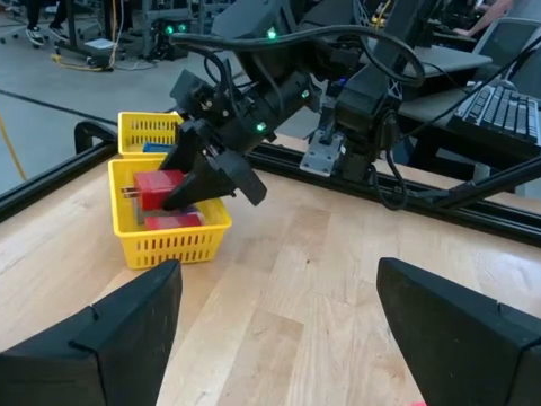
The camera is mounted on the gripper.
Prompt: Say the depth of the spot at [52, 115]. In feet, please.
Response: About 8.7 ft from the camera.

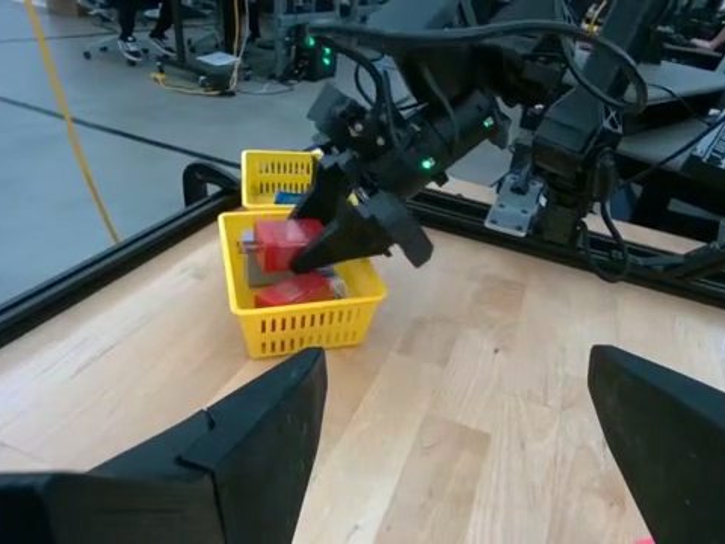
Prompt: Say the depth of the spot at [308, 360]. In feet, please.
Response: About 0.3 ft from the camera.

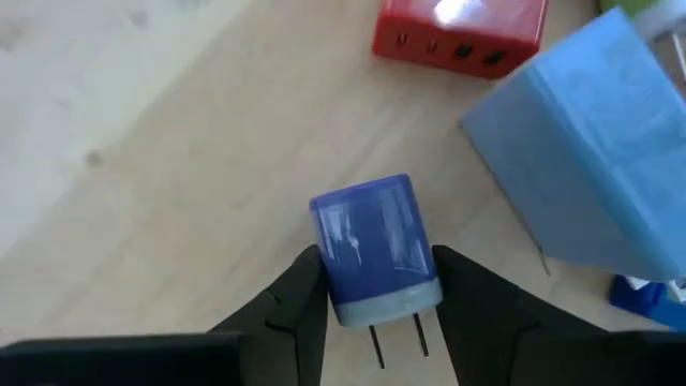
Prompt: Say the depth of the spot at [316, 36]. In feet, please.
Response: About 0.4 ft from the camera.

